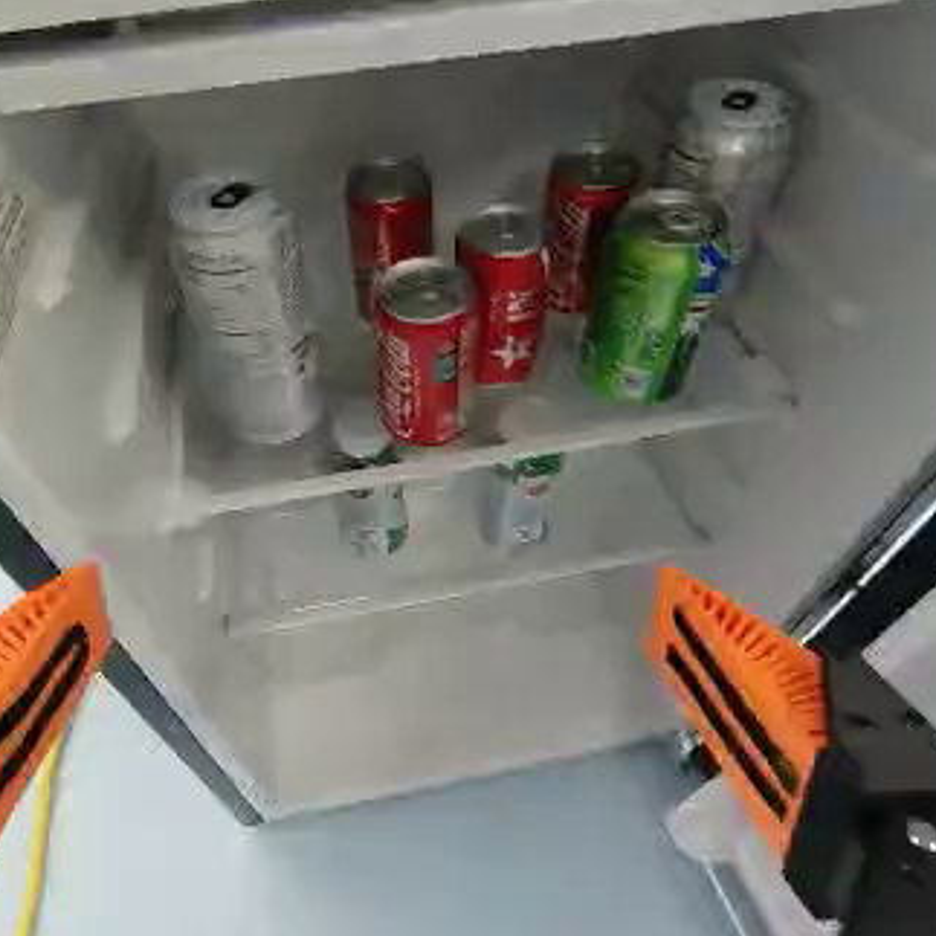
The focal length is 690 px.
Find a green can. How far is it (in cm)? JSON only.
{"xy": [644, 288], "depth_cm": 36.9}
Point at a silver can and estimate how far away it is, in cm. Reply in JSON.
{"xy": [239, 268], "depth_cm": 33.7}
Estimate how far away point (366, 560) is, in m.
0.562
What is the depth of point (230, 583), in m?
0.537
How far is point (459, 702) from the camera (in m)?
0.693
